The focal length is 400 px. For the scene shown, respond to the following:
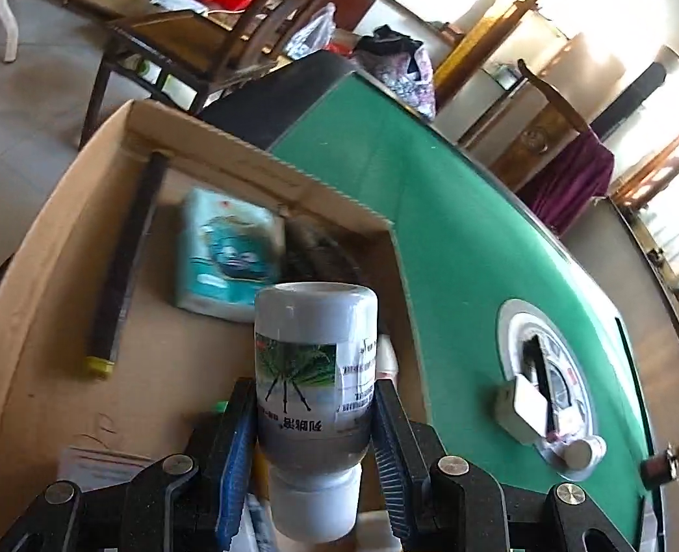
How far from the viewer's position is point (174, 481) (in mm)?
69

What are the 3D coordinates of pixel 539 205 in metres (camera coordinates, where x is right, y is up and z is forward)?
(0.702, 0.252, 1.265)

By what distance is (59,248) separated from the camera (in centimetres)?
15.3

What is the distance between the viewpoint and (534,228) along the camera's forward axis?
2.319 feet

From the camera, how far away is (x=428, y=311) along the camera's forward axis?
0.33 metres

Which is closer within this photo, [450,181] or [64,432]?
[64,432]

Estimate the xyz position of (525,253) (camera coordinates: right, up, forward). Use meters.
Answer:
(0.295, 0.038, 0.584)

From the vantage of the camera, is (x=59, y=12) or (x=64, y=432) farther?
(x=59, y=12)

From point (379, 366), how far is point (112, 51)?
3.976 feet

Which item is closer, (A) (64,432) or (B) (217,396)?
(A) (64,432)

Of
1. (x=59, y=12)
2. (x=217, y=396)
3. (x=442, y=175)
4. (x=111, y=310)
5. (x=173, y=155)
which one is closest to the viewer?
(x=111, y=310)

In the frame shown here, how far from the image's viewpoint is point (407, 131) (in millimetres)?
580

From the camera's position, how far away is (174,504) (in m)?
0.07

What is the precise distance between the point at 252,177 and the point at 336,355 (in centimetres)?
18.0

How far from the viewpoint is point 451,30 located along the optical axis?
1.80 metres

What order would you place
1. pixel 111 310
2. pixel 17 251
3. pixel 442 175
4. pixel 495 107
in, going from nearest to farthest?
pixel 17 251 → pixel 111 310 → pixel 442 175 → pixel 495 107

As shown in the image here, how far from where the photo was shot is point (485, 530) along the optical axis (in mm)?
57

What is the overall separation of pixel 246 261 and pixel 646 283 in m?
1.87

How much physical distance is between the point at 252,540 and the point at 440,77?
2258 mm

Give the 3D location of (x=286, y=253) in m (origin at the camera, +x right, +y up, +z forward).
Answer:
(-0.028, 0.012, 0.216)

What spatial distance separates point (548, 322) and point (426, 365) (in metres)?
0.29

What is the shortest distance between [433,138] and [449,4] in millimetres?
1695

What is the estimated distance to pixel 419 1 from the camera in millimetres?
1757
